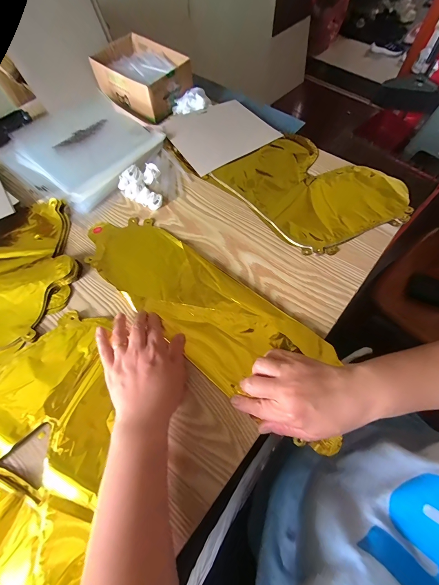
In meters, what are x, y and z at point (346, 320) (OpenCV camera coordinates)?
(0.314, 0.068, 0.662)

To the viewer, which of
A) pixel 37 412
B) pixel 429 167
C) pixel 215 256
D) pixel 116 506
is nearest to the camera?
pixel 116 506

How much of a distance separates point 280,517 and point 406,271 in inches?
36.82

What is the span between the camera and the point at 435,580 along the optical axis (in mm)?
161

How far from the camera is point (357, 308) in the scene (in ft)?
2.23

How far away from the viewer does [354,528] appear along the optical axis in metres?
0.21

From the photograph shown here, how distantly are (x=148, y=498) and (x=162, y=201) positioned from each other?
0.41 meters

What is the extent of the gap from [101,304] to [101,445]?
0.18 metres

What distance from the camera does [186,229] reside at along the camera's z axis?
44.4 centimetres

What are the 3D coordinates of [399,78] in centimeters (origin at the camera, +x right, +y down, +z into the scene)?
(97.7, -116.0, 145.7)

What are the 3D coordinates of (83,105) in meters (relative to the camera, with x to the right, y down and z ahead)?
(-0.285, -0.391, 0.563)

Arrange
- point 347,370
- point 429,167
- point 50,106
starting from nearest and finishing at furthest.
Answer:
point 347,370, point 50,106, point 429,167

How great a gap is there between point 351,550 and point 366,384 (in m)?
0.13

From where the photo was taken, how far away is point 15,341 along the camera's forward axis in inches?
14.50

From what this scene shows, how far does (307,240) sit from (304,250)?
0.02 metres

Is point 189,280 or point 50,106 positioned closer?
point 189,280

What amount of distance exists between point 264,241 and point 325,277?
0.11 meters

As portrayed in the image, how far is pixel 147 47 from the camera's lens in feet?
1.97

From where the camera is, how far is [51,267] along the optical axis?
0.40 m

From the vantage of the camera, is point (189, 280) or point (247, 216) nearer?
point (189, 280)

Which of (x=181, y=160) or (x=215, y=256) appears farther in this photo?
(x=181, y=160)

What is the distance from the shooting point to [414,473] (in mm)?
207

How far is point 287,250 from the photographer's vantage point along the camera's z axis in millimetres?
420
